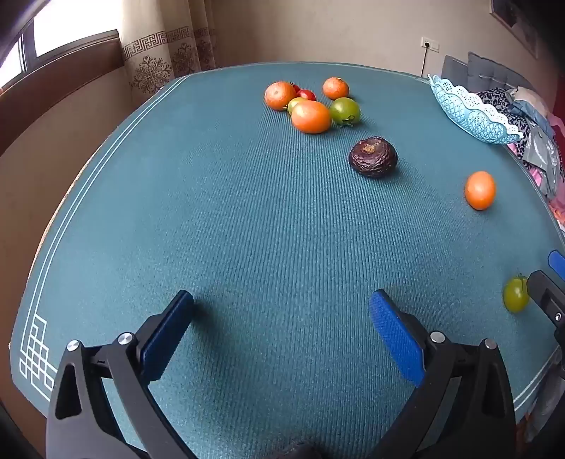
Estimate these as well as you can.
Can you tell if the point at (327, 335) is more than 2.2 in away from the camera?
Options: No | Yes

Yes

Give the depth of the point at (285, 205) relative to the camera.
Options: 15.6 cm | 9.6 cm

15.6 cm

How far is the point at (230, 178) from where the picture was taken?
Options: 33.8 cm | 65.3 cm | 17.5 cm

17.5 cm

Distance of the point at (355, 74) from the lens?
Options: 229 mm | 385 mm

385 mm

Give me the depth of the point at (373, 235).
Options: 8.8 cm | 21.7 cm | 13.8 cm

13.8 cm

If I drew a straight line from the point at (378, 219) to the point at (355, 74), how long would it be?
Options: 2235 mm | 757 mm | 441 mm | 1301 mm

441 mm

